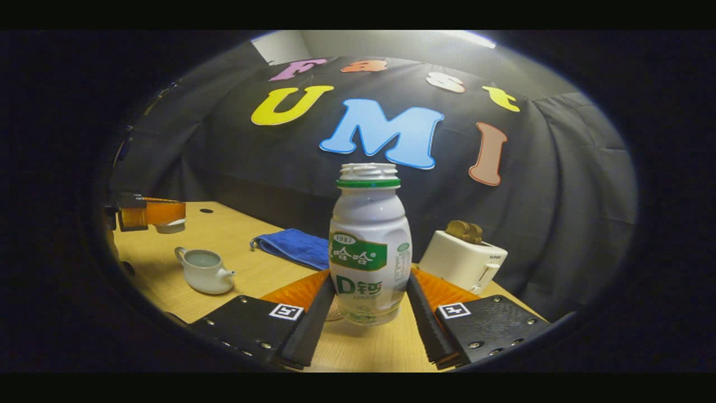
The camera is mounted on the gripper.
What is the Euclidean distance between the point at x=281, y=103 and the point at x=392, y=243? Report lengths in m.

Estimated: 0.744 m.

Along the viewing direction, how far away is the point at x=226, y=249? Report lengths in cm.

The point at x=226, y=249 sits about 28.6 cm away.

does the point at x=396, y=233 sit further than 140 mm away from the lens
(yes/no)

no

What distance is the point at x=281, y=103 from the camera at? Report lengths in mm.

It's roughly 478 mm from the lens.

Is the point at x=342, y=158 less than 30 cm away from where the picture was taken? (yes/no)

no

